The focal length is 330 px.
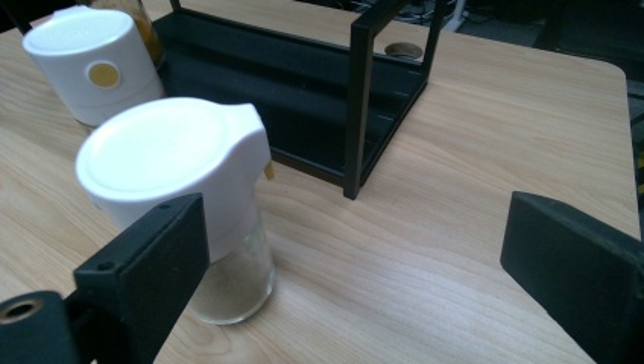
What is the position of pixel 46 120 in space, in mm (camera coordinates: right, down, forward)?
(-293, -65, 349)

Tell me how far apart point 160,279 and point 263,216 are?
0.643 ft

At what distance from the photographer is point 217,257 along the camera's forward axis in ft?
0.47

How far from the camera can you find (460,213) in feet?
0.85

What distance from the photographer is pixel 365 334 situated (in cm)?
20.1

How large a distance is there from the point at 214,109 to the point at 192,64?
30.0 centimetres

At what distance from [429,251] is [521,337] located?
0.07 meters

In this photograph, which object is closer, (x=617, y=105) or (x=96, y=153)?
(x=96, y=153)

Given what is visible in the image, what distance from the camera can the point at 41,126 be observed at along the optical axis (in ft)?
1.12

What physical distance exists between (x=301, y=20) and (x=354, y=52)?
37.6 cm

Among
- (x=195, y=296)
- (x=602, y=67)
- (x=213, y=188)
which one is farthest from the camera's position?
(x=602, y=67)

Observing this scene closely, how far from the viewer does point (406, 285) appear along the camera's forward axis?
220 mm

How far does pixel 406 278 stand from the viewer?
0.735ft

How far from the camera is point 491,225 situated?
0.25m

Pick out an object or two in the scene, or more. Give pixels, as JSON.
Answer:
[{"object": "pale jar", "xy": [183, 190]}]

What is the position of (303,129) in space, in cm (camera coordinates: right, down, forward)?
(-1.7, -4.9, 30.9)

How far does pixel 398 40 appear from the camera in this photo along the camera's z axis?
1.497 ft

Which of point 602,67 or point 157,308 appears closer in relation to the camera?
point 157,308
